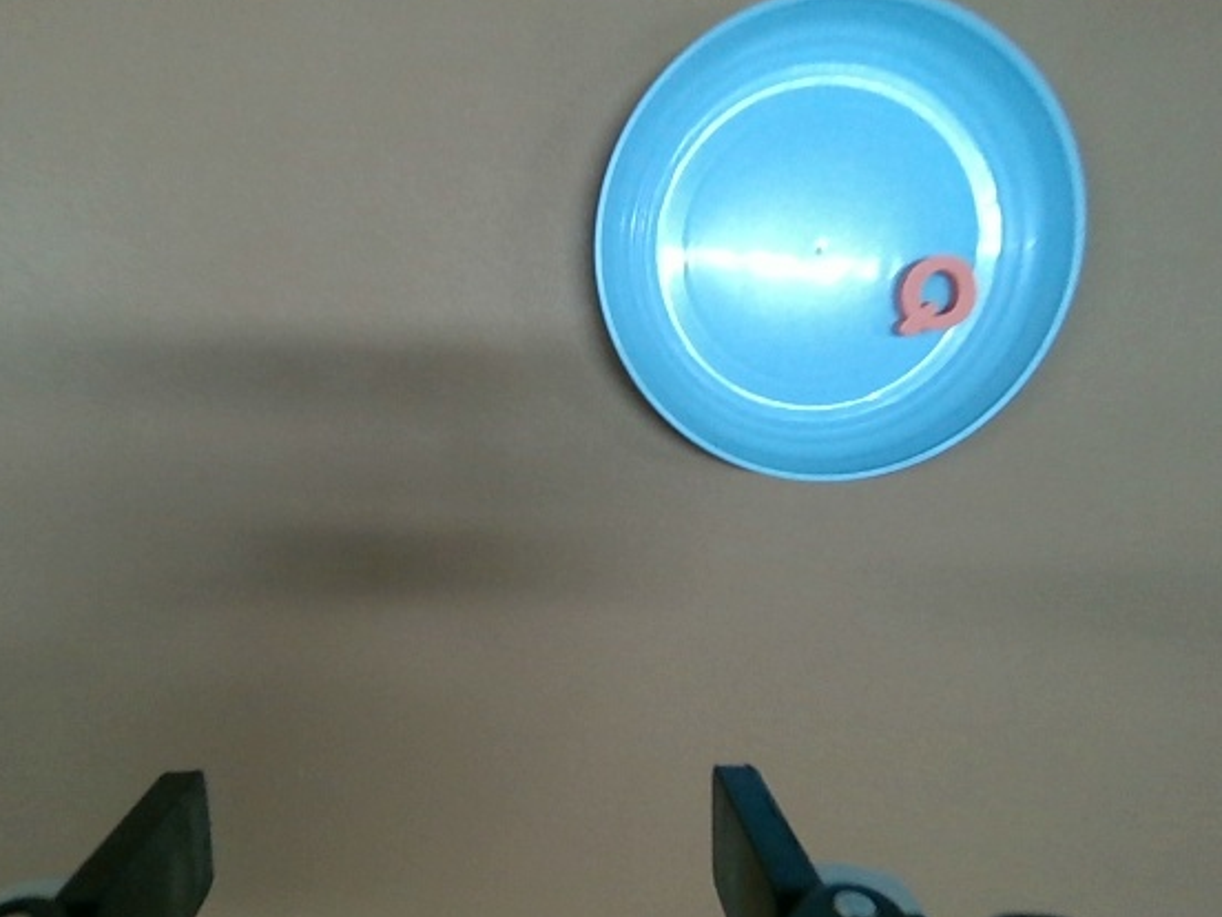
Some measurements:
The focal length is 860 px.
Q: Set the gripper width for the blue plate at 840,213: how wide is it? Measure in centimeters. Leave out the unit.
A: 19.7
